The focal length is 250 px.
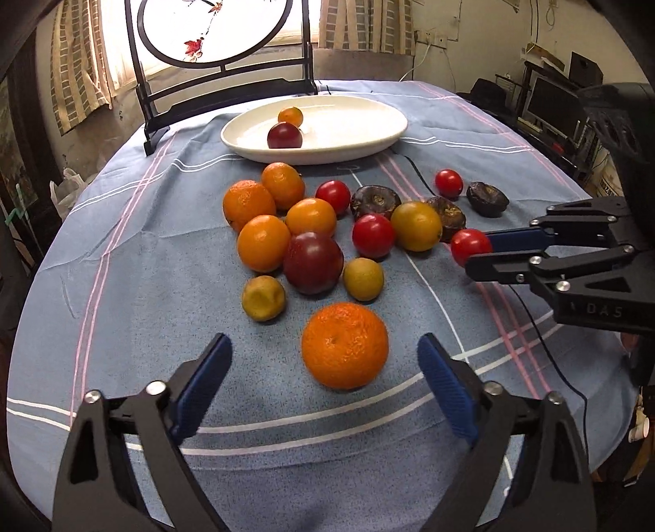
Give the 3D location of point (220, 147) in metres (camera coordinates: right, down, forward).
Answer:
(-0.153, -0.180, 0.321)

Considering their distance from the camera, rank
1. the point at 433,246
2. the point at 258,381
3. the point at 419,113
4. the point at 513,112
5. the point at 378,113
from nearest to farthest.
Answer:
the point at 258,381
the point at 433,246
the point at 378,113
the point at 419,113
the point at 513,112

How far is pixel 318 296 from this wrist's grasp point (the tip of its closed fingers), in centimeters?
3.7

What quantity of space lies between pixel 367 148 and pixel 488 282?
173mm

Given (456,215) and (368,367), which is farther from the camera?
(456,215)

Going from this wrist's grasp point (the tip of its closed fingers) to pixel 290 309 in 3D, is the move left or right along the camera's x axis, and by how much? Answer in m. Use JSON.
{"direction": "left", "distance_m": 0.021}

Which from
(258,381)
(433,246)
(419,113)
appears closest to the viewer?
(258,381)

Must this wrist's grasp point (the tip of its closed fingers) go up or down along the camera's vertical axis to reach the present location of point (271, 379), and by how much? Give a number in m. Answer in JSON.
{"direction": "down", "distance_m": 0.026}

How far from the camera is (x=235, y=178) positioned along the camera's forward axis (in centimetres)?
25.6

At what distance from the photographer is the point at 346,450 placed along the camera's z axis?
0.102 metres

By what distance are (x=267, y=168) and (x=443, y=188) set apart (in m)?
0.170

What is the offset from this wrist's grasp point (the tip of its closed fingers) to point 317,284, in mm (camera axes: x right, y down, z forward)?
(-4, -26, 18)

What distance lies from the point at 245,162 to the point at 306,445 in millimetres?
294

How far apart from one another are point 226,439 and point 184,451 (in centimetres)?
2.8

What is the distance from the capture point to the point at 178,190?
248 millimetres

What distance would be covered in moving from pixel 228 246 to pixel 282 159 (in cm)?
11.0

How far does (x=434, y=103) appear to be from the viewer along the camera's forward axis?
47.5cm

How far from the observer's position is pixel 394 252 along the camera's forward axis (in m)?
0.184

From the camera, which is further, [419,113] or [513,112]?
[513,112]

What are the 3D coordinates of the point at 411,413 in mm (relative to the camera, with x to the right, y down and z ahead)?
(46, 76, 111)

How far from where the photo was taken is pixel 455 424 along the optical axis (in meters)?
0.064

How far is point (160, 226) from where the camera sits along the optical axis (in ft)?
0.674

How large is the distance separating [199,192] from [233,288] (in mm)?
143

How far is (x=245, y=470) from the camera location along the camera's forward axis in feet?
0.304

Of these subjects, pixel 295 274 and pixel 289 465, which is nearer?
pixel 289 465

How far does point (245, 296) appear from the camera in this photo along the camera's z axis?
141 mm

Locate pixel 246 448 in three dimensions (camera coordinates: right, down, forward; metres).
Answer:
(-0.040, 0.093, 0.102)
